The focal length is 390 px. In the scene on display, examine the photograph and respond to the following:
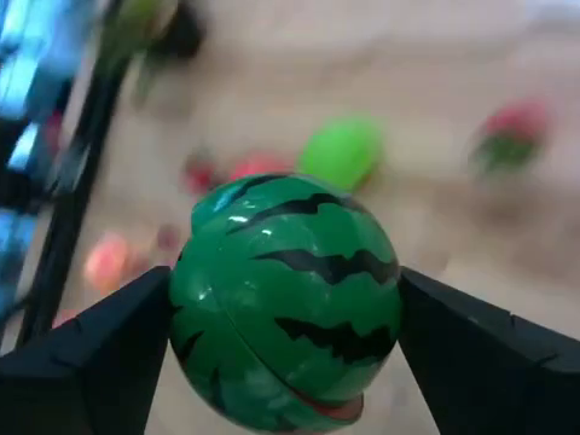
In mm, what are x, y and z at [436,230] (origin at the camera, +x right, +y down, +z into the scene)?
(98, 8, 274)

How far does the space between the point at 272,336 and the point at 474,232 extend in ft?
0.709

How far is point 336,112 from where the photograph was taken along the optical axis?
337 millimetres

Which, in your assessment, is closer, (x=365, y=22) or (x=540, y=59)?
(x=540, y=59)

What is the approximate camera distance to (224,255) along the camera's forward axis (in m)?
0.085

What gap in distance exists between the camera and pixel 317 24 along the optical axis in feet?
1.197

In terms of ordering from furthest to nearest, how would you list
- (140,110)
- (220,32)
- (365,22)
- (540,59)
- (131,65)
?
(131,65)
(140,110)
(220,32)
(365,22)
(540,59)

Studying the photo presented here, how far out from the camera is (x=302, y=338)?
8.1 centimetres

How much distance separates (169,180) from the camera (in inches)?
18.19

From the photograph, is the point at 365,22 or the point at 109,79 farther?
the point at 109,79

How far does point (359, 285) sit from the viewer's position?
0.086 m

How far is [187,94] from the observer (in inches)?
18.48

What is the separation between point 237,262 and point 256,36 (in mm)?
386

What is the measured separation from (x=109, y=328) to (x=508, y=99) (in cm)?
27.5

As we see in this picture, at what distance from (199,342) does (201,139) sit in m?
0.382

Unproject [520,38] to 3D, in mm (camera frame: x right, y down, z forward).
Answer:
(146, -114, 263)

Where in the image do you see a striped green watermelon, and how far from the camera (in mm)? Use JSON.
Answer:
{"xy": [284, 317], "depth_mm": 81}

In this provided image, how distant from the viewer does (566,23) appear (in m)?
0.250
